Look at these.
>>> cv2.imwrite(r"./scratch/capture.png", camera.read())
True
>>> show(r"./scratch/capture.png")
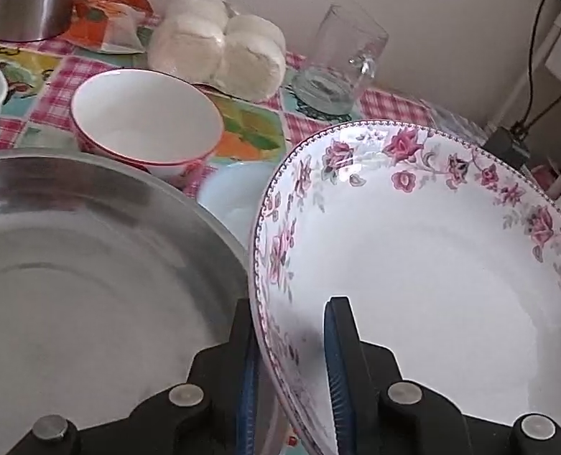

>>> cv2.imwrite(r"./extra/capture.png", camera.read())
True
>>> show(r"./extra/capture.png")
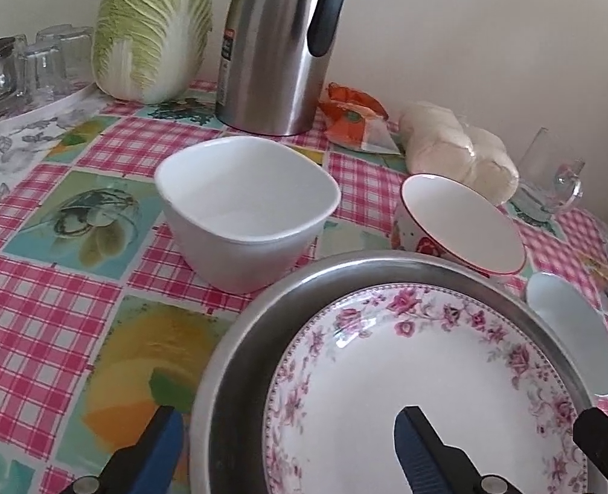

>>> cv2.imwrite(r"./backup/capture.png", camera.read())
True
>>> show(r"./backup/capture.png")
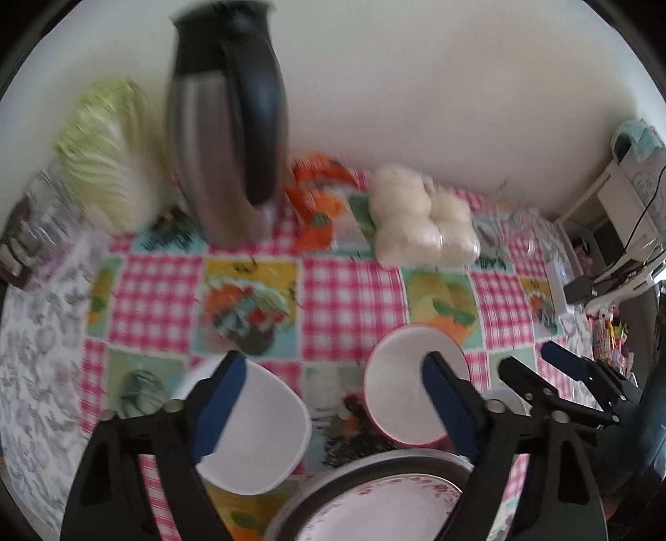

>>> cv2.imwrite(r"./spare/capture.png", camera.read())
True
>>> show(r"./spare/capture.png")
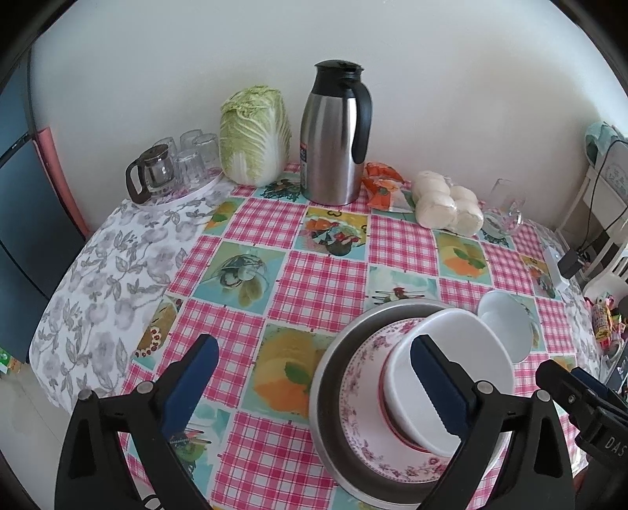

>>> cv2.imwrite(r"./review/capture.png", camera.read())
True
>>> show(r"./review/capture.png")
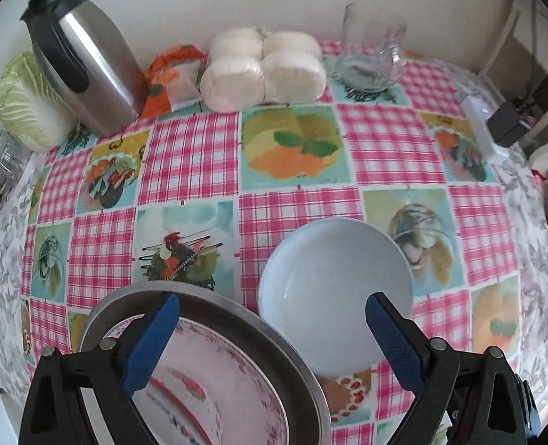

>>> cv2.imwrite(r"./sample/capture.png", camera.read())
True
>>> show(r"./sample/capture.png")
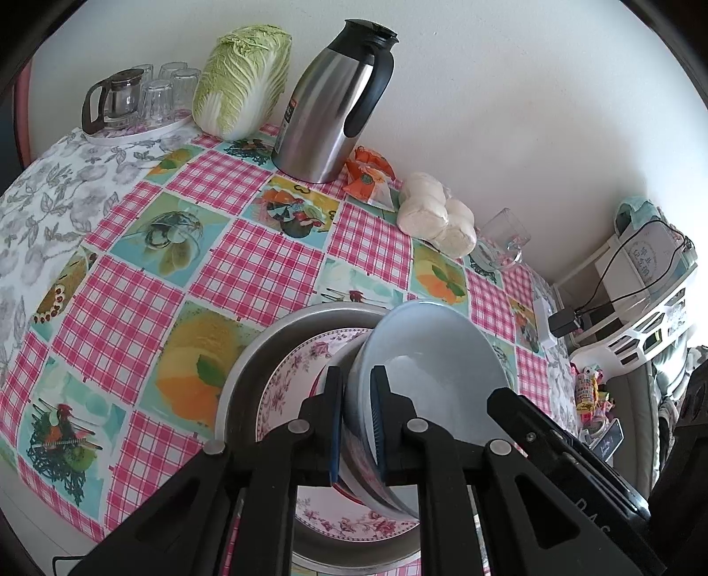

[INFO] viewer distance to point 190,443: 17.5 cm.
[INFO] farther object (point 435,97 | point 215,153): Point 435,97.
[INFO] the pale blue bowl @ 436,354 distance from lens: 15.2 cm.
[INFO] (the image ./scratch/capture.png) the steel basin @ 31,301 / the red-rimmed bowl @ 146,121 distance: 17.4 cm.
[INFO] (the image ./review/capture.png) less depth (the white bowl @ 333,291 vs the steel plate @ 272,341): The steel plate.
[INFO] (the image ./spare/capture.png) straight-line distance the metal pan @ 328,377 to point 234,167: 41.1 cm.
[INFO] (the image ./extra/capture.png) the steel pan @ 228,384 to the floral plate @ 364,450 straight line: 7.6 cm.
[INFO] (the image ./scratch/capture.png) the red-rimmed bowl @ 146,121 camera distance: 32.5 cm.
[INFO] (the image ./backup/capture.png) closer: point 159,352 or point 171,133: Point 171,133.
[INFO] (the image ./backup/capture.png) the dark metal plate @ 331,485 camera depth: 16.3 cm.
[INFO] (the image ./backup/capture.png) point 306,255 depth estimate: 31.0 cm.
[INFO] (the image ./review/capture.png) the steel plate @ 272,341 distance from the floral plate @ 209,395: 8.9 cm.
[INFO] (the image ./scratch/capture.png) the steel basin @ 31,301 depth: 20.4 cm.
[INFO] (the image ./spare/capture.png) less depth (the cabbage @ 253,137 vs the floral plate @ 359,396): The floral plate.
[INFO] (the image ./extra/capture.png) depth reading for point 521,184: 45.9 cm.
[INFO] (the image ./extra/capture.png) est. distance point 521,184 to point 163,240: 46.5 cm.
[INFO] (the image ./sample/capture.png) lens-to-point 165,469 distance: 15.1 cm.
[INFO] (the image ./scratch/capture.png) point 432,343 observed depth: 15.2 cm.
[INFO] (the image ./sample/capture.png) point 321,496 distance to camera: 16.9 cm.
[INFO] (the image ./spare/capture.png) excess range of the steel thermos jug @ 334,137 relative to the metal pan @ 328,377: 14.8 cm.
